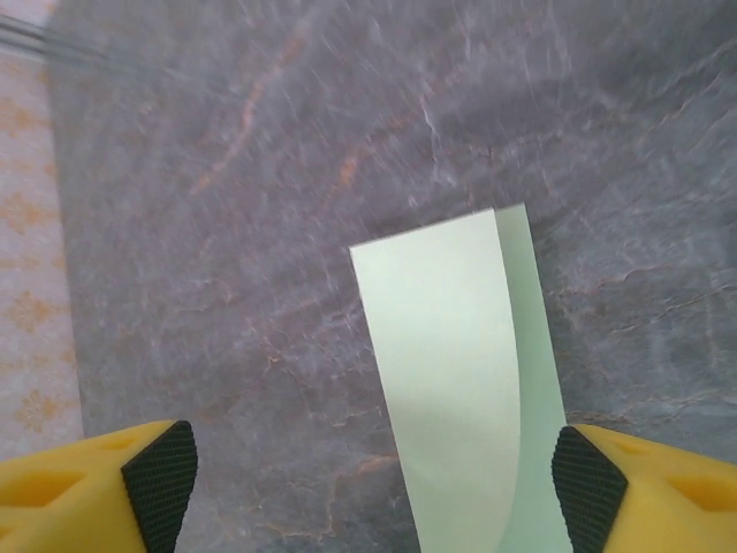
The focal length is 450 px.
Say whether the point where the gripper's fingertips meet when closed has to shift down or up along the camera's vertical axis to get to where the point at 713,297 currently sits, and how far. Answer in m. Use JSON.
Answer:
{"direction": "up", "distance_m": 0.026}

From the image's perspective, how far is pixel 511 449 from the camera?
21.6 centimetres

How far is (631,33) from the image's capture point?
0.173 metres

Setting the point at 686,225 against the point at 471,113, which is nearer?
the point at 686,225

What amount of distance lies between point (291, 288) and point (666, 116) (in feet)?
0.759

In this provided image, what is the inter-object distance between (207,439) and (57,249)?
465 mm

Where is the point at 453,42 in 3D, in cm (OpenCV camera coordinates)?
(4.0, -11.5, 22.3)

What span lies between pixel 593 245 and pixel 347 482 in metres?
0.209

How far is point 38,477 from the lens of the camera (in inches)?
2.76

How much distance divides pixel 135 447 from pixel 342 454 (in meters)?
0.232

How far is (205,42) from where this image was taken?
0.364m

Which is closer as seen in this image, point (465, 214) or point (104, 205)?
point (465, 214)

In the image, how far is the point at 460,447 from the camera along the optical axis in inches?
9.16

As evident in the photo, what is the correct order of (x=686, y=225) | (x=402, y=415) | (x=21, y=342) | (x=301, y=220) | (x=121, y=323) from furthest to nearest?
(x=21, y=342) → (x=121, y=323) → (x=301, y=220) → (x=402, y=415) → (x=686, y=225)

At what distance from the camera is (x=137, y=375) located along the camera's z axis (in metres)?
0.488

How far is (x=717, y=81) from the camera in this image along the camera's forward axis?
6.22 inches

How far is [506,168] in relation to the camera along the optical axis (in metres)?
0.209

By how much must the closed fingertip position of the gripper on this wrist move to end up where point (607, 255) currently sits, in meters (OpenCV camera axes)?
(0.096, -0.042, 0.090)

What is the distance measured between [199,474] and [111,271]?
0.259 m

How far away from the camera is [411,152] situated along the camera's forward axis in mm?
242

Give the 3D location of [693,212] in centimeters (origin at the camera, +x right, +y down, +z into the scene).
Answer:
(11.8, -2.2, 16.4)

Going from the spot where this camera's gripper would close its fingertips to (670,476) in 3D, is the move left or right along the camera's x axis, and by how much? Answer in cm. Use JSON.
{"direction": "right", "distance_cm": 4.6}

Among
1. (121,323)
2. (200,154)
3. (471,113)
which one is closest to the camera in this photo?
(471,113)

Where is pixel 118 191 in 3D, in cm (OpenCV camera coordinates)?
(-28.2, -8.9, 49.3)

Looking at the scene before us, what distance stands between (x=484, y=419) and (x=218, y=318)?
242 mm

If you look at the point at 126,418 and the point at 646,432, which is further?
the point at 126,418

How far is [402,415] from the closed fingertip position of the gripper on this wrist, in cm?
16.8
